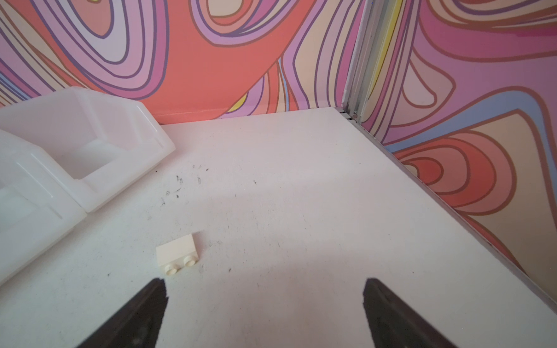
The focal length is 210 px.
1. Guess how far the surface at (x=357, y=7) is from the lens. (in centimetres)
39.1 centimetres
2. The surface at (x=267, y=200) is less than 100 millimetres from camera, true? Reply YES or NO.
NO
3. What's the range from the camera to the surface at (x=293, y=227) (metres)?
0.230 metres
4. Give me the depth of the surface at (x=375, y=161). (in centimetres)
32.2 centimetres
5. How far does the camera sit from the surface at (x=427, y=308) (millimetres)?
182 millimetres
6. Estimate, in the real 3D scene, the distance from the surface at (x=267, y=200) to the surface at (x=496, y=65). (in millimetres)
293 millimetres
